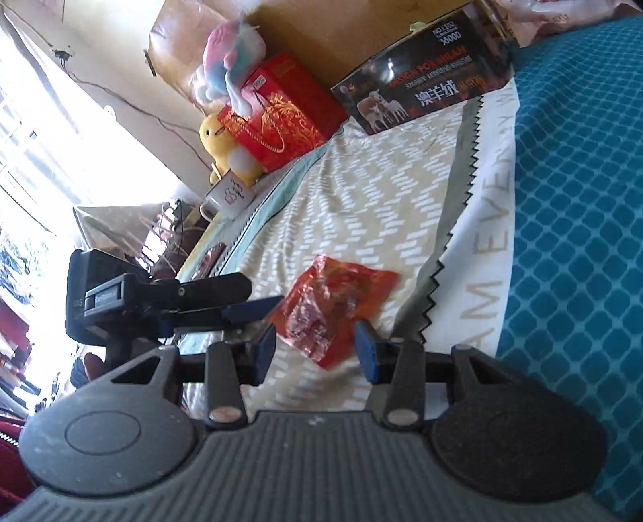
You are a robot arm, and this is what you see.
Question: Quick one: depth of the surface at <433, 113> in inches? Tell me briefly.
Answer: Close to 10.7 inches.

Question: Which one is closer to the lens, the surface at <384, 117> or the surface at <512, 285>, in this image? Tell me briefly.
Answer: The surface at <512, 285>.

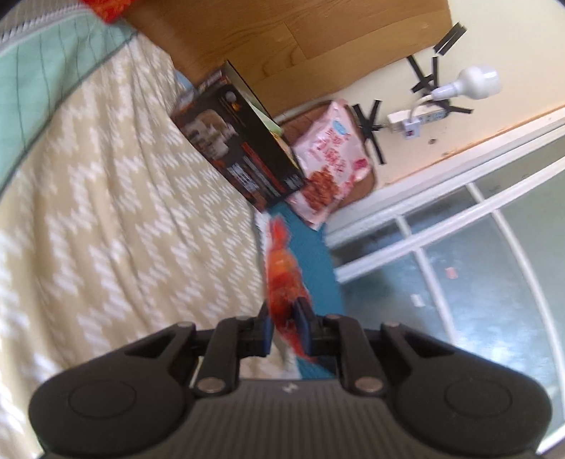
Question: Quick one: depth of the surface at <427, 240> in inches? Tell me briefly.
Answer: Close to 26.1 inches.

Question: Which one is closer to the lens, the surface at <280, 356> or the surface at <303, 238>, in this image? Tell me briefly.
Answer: The surface at <280, 356>.

